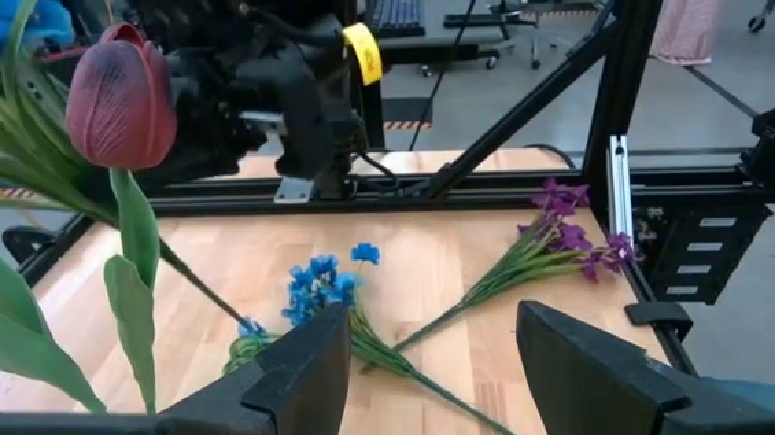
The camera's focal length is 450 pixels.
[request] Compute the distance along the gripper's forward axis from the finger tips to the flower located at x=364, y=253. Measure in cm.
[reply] 38.8
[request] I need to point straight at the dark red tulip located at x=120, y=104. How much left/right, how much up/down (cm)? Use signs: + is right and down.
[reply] -9.9, -5.1
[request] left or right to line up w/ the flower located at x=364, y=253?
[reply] left
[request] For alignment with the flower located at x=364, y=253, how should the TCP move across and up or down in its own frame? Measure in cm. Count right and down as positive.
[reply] -4.5, 12.3
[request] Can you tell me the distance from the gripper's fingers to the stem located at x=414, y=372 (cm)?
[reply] 31.9
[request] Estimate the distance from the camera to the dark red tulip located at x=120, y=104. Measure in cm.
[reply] 14.3
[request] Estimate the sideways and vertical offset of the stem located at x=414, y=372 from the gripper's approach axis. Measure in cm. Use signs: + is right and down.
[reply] 0.9, 19.2
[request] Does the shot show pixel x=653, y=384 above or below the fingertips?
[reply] below
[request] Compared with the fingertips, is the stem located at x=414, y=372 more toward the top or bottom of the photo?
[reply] bottom
